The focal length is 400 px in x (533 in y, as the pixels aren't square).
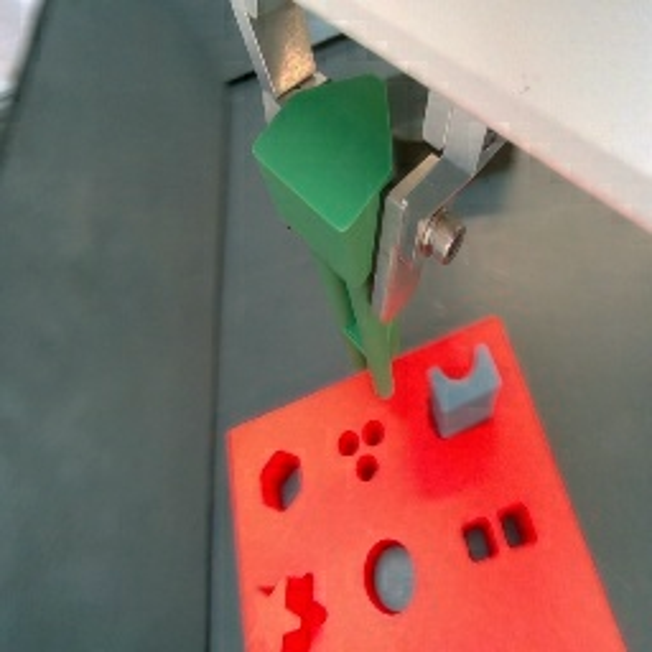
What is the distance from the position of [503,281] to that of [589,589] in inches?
7.87

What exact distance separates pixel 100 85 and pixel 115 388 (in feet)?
0.875

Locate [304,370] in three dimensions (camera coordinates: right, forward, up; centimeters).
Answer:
(-1.4, 39.3, -3.1)

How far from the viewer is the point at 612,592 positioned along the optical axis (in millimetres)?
274

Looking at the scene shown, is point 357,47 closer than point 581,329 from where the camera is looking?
No

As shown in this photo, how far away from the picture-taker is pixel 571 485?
0.988 ft

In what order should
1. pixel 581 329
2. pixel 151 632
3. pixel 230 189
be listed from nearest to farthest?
pixel 151 632, pixel 581 329, pixel 230 189

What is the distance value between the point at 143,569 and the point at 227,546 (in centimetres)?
7.0

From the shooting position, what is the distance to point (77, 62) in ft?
1.424

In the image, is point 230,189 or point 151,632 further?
point 230,189

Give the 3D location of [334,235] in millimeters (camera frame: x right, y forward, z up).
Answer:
(5, 115, 20)

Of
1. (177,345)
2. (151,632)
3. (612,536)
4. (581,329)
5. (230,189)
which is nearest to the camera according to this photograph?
(612,536)

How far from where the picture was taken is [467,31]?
7.0 cm

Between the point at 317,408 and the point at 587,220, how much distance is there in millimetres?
282

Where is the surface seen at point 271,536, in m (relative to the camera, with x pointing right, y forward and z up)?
(-0.036, 0.300, -0.118)

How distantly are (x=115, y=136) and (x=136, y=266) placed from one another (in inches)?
4.78

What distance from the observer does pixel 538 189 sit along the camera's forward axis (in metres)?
0.389

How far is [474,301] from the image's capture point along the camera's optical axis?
37.0cm

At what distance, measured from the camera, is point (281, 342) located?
411 millimetres

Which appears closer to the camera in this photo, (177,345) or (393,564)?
(393,564)

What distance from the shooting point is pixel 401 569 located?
309 millimetres

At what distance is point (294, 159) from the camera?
120 millimetres

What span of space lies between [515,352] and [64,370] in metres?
0.386
